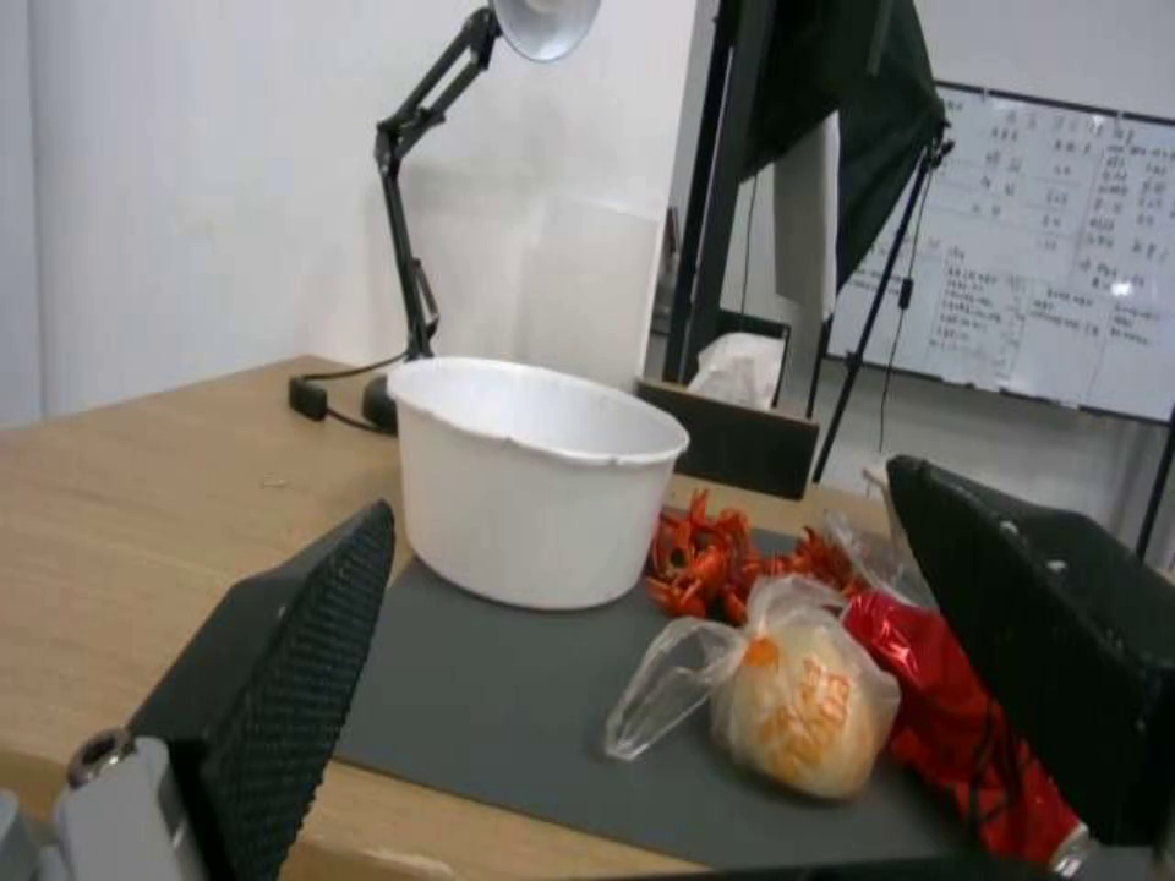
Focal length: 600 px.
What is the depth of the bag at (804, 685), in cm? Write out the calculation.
Real span ≈ 12.4 cm
Edges: (645, 655), (898, 703)
Span in the image = √((898 - 645)² + (703 - 655)²) = 258 px
Depth = focal length × real span / span in the image = 600 × 12.4 / 258 = 28.8 cm
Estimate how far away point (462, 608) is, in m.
0.371
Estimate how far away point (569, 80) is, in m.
0.776
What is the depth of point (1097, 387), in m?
2.483
